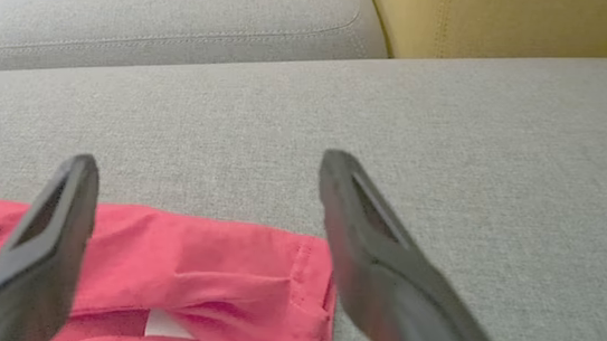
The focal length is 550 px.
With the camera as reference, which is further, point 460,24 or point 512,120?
point 460,24

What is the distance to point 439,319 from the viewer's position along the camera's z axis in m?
0.077

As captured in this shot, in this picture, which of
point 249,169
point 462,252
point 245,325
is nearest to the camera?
point 245,325

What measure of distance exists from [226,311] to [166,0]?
52.3cm

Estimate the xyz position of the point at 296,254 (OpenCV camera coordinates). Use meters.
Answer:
(-0.004, 0.039, 0.265)

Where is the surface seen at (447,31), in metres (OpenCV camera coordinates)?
(0.146, -0.144, 0.592)

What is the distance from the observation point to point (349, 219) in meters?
0.096

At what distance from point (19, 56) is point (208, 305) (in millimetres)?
532

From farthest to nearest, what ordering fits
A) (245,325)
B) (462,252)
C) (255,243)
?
1. (462,252)
2. (255,243)
3. (245,325)

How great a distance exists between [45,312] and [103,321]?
0.172m

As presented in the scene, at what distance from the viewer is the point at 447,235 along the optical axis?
0.988 feet

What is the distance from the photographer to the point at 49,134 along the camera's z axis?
0.368m

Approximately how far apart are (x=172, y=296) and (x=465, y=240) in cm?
15.4

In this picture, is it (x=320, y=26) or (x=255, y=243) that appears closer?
(x=255, y=243)

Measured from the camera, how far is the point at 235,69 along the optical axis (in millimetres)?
476

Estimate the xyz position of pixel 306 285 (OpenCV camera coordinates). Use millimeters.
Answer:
(1, 52, 260)

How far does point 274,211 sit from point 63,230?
225 mm

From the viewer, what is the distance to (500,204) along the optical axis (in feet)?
1.055

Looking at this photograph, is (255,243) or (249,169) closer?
(255,243)

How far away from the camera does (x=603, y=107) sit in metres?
0.414

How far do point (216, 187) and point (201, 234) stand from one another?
85 millimetres

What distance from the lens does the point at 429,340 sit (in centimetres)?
7.5

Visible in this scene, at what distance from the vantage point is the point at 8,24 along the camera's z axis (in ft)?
2.076
